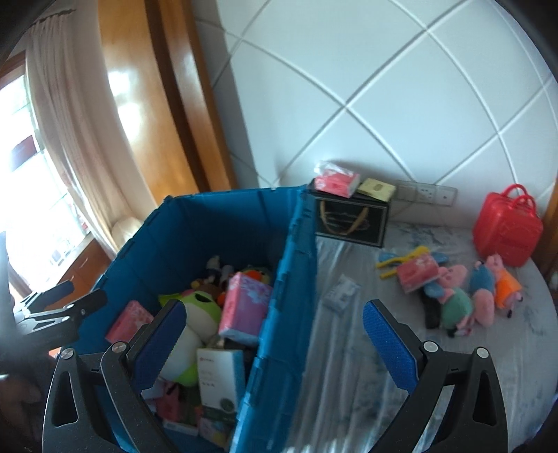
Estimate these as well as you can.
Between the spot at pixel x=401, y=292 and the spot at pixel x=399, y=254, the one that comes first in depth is the spot at pixel x=401, y=292.
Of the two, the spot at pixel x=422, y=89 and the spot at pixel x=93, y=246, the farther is the spot at pixel x=93, y=246.
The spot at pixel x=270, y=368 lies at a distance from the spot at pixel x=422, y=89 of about 78.9 cm.
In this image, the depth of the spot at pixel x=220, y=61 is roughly 54.7 cm.
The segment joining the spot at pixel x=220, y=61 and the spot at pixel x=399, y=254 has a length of 92.0 cm.
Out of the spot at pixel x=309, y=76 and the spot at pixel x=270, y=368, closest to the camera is the spot at pixel x=270, y=368.
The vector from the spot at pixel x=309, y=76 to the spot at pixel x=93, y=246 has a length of 154.0 cm.
